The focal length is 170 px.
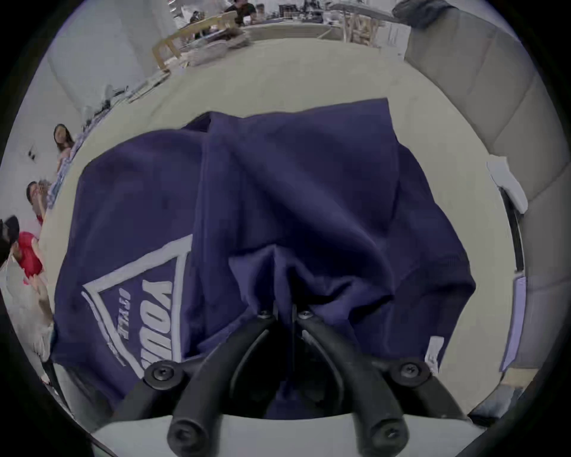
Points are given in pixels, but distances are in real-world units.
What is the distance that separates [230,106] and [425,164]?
0.876 feet

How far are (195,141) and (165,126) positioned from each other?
14.8 centimetres

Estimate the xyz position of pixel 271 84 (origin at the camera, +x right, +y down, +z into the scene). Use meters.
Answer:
(-0.022, -0.232, 0.208)

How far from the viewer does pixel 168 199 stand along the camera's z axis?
0.429ft

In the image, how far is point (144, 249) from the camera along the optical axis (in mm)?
120

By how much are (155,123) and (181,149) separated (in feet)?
0.608

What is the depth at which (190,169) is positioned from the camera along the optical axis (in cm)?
13.3

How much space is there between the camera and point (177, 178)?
0.436 feet

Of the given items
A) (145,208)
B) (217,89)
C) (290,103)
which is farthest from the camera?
(217,89)

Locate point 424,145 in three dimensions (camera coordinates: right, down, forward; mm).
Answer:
(185, -111, 156)

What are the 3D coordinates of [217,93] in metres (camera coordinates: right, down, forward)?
(-0.115, -0.229, 0.212)

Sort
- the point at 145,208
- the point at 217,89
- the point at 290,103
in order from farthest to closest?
the point at 217,89 → the point at 290,103 → the point at 145,208

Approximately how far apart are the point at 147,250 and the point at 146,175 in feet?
0.267

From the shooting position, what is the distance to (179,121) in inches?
7.60

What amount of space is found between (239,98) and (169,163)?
0.151 meters

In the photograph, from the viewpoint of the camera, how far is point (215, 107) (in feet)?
0.637

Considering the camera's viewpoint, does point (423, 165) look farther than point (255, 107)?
No

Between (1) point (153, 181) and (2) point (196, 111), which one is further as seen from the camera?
(2) point (196, 111)

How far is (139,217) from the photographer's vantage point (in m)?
0.127

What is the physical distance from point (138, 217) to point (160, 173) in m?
0.050

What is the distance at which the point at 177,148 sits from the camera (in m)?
0.137

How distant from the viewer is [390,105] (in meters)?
0.185

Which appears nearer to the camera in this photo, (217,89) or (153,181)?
(153,181)
